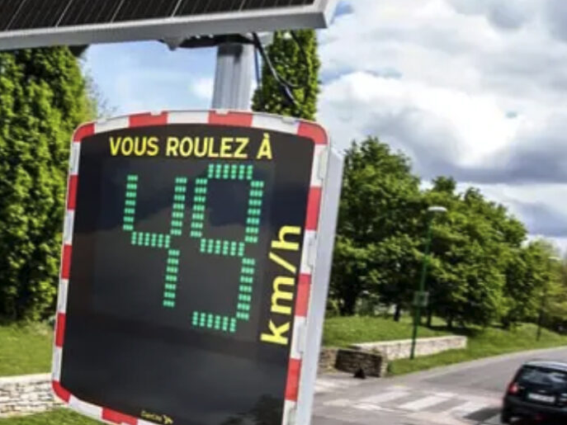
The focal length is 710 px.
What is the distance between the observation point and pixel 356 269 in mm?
41451

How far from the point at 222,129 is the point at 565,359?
1756 inches

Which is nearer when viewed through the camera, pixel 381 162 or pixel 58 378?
pixel 58 378

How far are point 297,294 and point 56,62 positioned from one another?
1900 cm

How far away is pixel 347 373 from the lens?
81.6 feet

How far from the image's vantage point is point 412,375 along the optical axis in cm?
2709

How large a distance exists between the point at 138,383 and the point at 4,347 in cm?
1406

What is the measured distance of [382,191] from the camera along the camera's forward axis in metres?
43.7

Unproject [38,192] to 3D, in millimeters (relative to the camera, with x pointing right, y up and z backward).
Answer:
(-6763, 544, -19583)

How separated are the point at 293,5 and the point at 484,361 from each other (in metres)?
35.4

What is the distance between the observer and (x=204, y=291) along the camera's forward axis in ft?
9.56

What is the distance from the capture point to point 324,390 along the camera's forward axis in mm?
20817

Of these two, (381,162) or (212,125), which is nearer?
(212,125)

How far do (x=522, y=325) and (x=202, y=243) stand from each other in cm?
7647

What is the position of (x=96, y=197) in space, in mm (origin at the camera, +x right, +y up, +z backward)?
(-863, 68, -3282)

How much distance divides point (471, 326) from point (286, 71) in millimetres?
35451

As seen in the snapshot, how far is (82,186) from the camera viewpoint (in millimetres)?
3338

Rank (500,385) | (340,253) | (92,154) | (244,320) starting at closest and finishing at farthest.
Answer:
(244,320) < (92,154) < (500,385) < (340,253)

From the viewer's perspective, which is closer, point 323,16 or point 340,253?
point 323,16

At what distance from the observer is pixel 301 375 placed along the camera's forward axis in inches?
101

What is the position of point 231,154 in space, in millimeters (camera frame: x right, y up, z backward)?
(-210, 234, -2863)

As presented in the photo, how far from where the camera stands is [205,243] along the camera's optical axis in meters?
2.94

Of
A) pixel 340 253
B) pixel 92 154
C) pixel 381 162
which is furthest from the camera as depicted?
pixel 381 162
